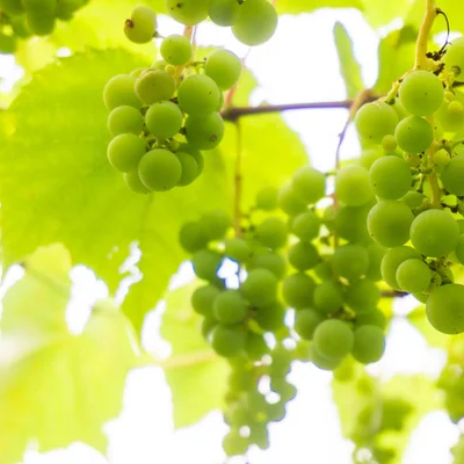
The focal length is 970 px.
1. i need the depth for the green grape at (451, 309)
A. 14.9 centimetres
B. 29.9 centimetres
B
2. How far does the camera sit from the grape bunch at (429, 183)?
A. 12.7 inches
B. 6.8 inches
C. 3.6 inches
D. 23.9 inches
A
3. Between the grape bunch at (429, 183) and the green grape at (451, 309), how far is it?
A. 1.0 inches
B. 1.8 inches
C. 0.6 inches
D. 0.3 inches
B
